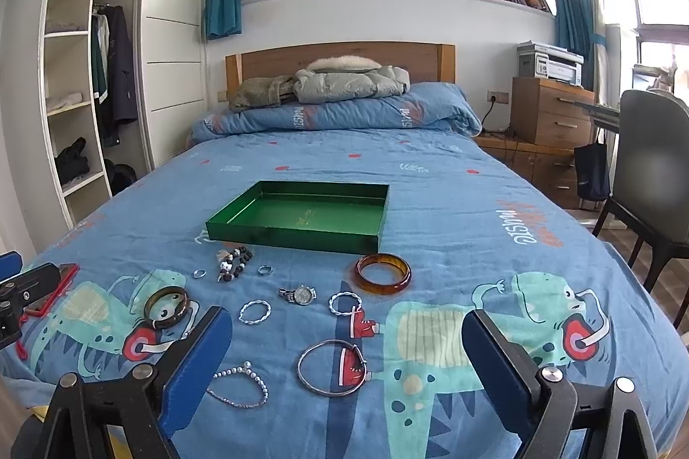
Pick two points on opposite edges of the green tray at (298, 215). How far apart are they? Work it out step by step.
Physical size ≈ 30.4 cm
Edge pixels: (225, 206), (383, 220)
Apparent size = √((383 − 225)² + (220 − 206)²) = 159 px
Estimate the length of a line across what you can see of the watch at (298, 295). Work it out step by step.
Physical size ≈ 4.1 cm
Edge pixels: (283, 298), (316, 293)
Apparent size = √((316 − 283)² + (298 − 293)²) = 33 px
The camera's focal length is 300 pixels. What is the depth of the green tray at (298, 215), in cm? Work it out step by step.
Distance from the camera = focal length × physical size / apparent size = 300 × 30.4 / 159 = 57.4 cm
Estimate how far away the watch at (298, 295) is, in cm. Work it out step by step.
Distance from the camera = focal length × physical size / apparent size = 300 × 4.1 / 33 = 37.3 cm
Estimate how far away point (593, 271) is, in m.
0.355
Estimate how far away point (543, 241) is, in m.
0.446
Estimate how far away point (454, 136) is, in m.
1.368
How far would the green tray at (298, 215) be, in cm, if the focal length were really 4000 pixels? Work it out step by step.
Distance from the camera = focal length × physical size / apparent size = 4000 × 30.4 / 159 = 764.8 cm
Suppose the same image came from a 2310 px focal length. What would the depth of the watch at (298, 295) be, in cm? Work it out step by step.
Distance from the camera = focal length × physical size / apparent size = 2310 × 4.1 / 33 = 287.0 cm
